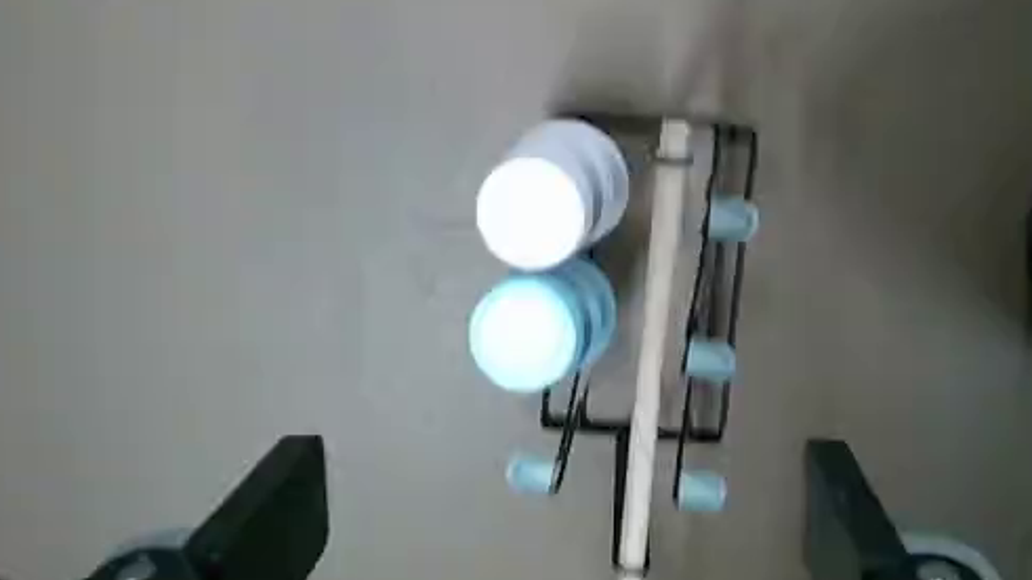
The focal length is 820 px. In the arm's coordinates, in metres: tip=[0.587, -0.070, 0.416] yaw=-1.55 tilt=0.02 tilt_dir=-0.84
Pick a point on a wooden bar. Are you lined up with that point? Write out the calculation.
Wooden bar: pixel (661, 322)
Where the gripper would land: (599, 222)
Error right in the picture ≈ 0.030 m
Error up in the picture ≈ -0.046 m
Picture right, in the arm's axes = (cos(yaw), sin(yaw)) = (cos(-1.55), sin(-1.55)) = (0.021, -1.000)
Picture up, in the arm's axes = (-sin(yaw), cos(yaw)) = (1.000, 0.021)
Move = error right * picture right + error up * picture up = 0.030 * (0.021, -1.000) + (-0.046) * (1.000, 0.021) = (-0.045, -0.031) m
Target = tip + move = (0.587, -0.070) + (-0.045, -0.031) = (0.542, -0.101) m
Length of the move = sqrt((-0.045)^2 + (-0.031)^2) = 0.055 m
Lined up (within 0.02 m)? 0.055 >= 0.02, so no
